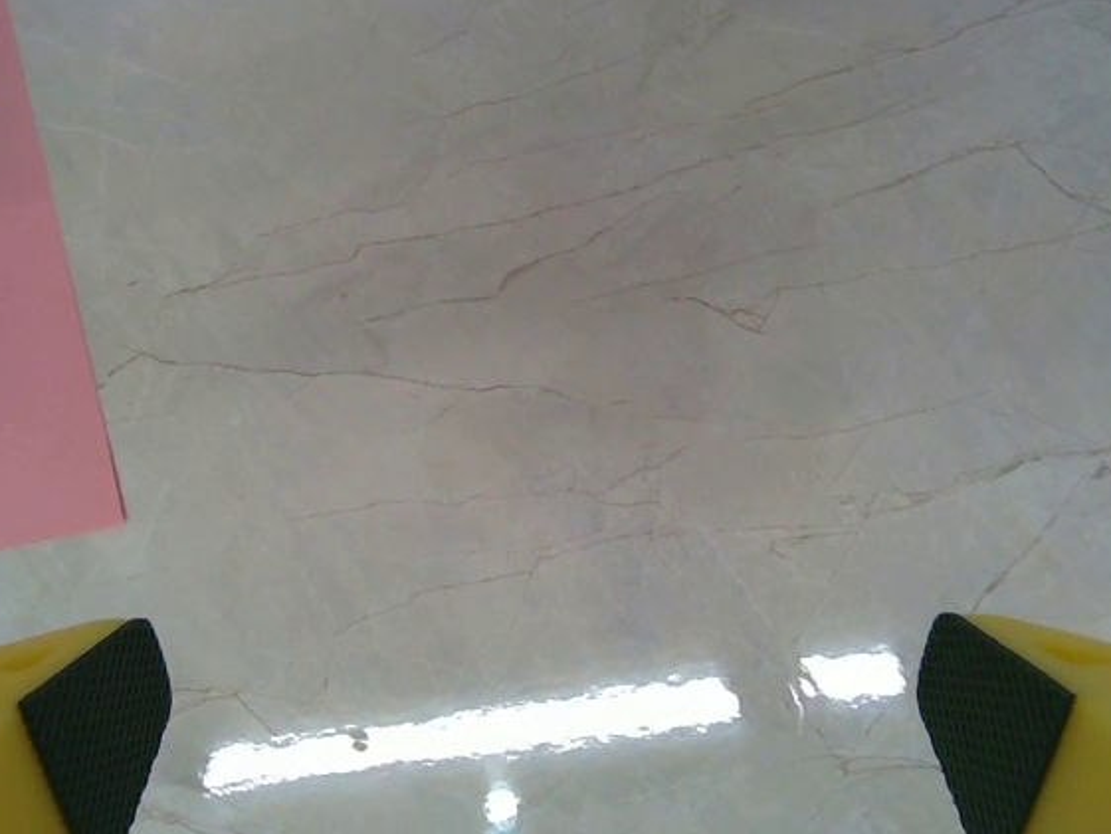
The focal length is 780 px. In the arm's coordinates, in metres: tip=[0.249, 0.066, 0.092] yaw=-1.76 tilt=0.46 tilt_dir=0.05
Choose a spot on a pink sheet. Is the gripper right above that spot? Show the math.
Pink sheet: pixel (8, 458)
Spot straight below the gripper: (584, 512)
Gap right in the picture ≈ -0.145 m
Gap up in the picture ≈ 0.011 m
Picture right, in the arm's axes = (cos(yaw), sin(yaw)) = (cos(-1.76), sin(-1.76)) = (-0.188, -0.982)
Picture up, in the arm's axes = (-sin(yaw), cos(yaw)) = (0.982, -0.188)
Move = gap right · picture right + gap up · picture up = -0.145 · (-0.188, -0.982) + 0.011 · (0.982, -0.188) = (0.038, 0.140) m
Goal = tip + move = (0.249, 0.066) + (0.038, 0.140) = (0.287, 0.206) m
Length of the move = √(0.038² + 0.140²) = 0.145 m
Lined up (within 0.02 m)? 0.145 ≥ 0.02, so no
